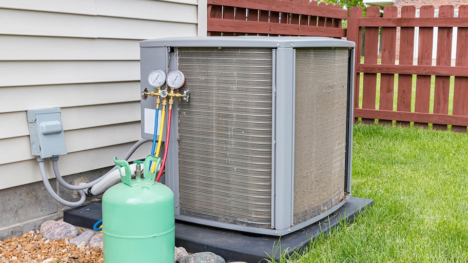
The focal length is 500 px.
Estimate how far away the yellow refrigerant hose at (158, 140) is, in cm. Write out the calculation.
Edge pixels: (162, 100), (158, 165)
Physical size ≈ 31.7 cm
Apparent size = √((162 − 158)² + (165 − 100)²) = 65 px
Distance from the camera = focal length × physical size ÷ apparent size = 500 × 31.7 ÷ 65 = 243.8 cm
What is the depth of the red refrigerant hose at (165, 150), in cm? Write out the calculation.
Edge pixels: (171, 109), (158, 182)
Physical size ≈ 36.6 cm
Apparent size = √((171 − 158)² + (182 − 109)²) = 74 px
Distance from the camera = focal length × physical size ÷ apparent size = 500 × 36.6 ÷ 74 = 247.3 cm
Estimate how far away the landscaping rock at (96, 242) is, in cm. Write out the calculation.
Edge pixels: (99, 232), (99, 249)
Physical size ≈ 8.3 cm
Apparent size = 249 − 232 = 17 px
Distance from the camera = focal length × physical size ÷ apparent size = 500 × 8.3 ÷ 17 = 244.1 cm
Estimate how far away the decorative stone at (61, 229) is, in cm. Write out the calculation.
Edge pixels: (40, 231), (77, 230)
Physical size ≈ 19.7 cm
Apparent size = √((77 − 40)² + (231 − 230)²) = 37 px
Distance from the camera = focal length × physical size ÷ apparent size = 500 × 19.7 ÷ 37 = 266.2 cm
